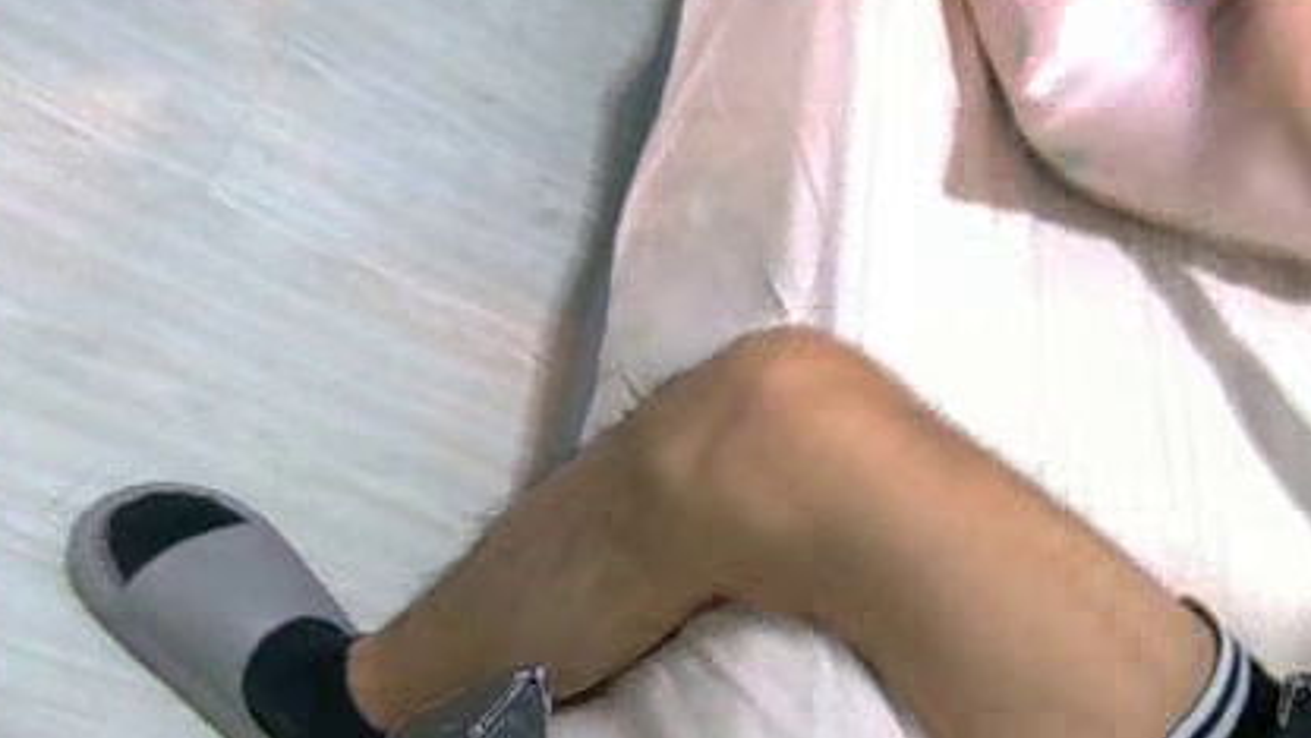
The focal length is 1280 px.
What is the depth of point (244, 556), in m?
0.65
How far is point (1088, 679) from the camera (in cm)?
39.3
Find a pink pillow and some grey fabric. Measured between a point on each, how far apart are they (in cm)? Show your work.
Pink pillow: at (1123, 102), depth ≈ 62.5 cm
Grey fabric: at (193, 616), depth ≈ 61.9 cm
Difference across the image ≈ 51.8 cm
Depth difference = 62.5 - 61.9 = 0.6 cm
Total distance = sqrt(difference across the image^2 + depth difference^2) = sqrt(51.8^2 + 0.6^2) = 51.8 cm
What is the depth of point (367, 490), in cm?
81.0
